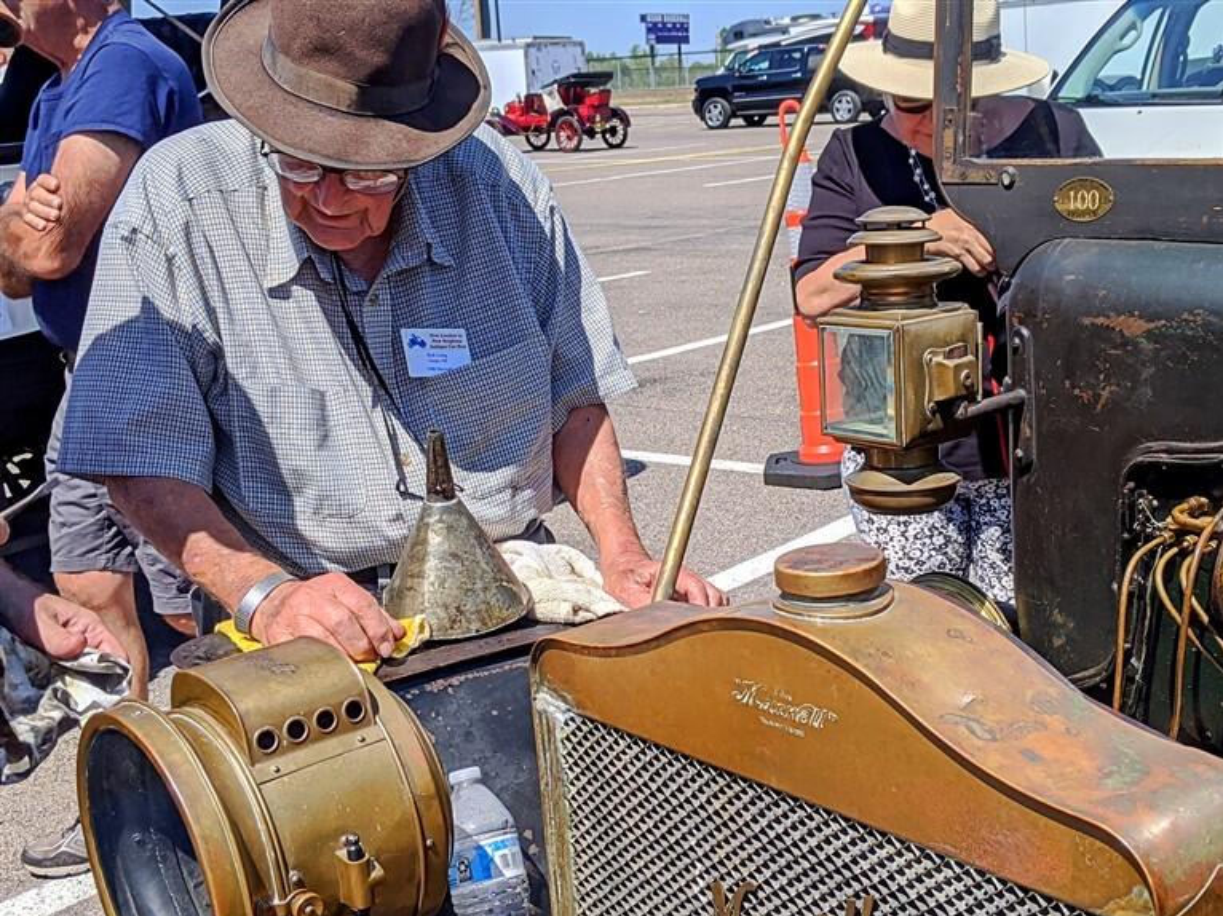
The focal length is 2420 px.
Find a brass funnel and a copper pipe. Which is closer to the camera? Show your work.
Brass funnel: at (452, 565), depth ≈ 276.1 cm
Copper pipe: at (1188, 597), depth ≈ 221.7 cm
Depths: 221.7 < 276.1
Answer: copper pipe
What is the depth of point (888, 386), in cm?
232.0
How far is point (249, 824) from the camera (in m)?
2.254
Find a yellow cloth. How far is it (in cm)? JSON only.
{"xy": [371, 666], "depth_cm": 267.4}
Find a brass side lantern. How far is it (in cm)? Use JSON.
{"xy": [899, 366], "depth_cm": 230.0}
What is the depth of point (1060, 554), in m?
2.403
